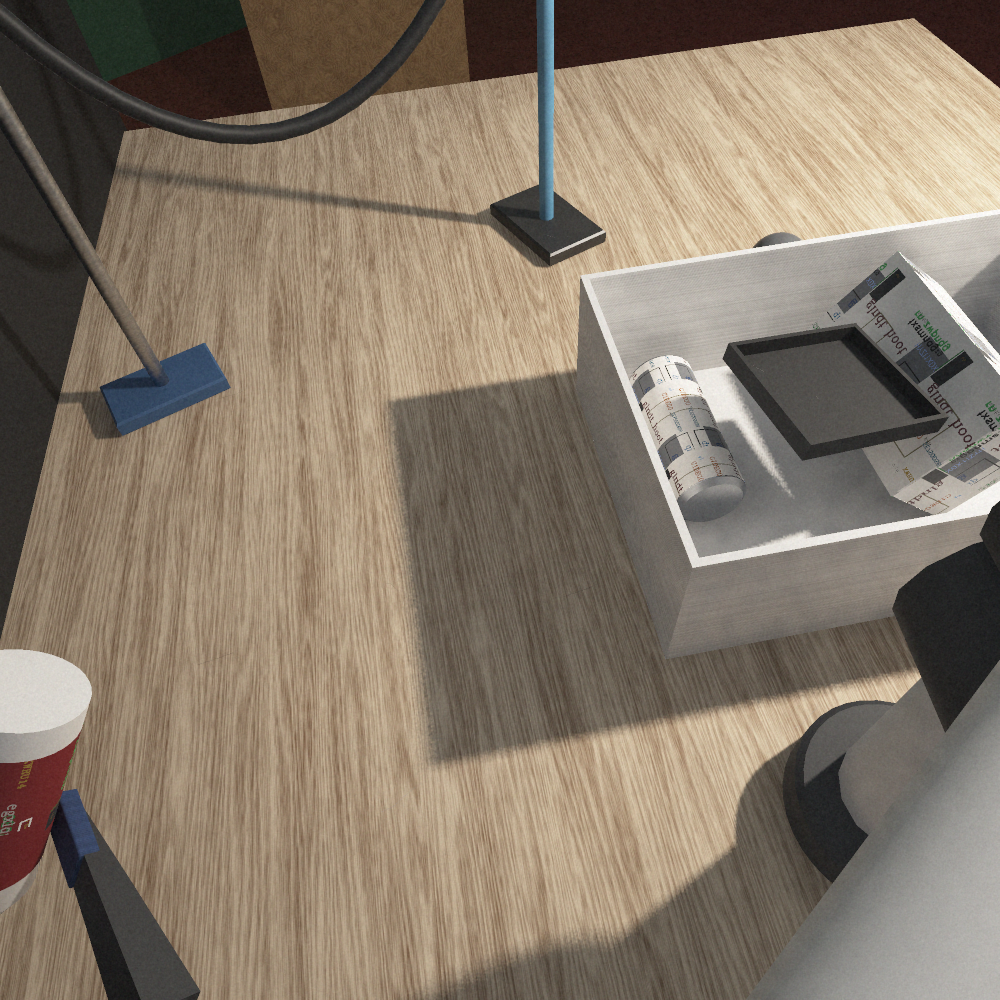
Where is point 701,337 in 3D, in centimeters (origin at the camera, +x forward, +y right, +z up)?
(62.4, 16.9, 13.6)

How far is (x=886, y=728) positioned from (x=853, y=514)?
0.236 metres

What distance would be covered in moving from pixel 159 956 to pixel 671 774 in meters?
0.290

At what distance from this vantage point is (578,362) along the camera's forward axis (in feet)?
2.046

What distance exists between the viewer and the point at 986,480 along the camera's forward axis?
0.520m

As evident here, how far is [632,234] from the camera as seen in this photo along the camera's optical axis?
782 mm

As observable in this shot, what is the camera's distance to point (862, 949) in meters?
0.191

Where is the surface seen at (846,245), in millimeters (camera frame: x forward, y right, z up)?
(572, 267, 196)

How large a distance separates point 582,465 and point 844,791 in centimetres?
29.8

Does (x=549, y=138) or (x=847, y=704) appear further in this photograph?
(x=549, y=138)

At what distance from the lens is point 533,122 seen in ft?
3.049

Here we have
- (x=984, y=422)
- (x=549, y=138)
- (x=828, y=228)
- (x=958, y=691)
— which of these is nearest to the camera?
(x=958, y=691)

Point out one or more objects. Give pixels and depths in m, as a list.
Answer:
- can [687, 439]: 0.543 m
- tray [832, 390]: 0.514 m

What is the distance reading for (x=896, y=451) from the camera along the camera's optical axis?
0.519 metres

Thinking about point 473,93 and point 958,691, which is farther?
point 473,93

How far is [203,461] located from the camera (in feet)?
2.065

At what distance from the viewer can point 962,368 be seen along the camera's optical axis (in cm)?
49.6

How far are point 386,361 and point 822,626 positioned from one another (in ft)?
1.410
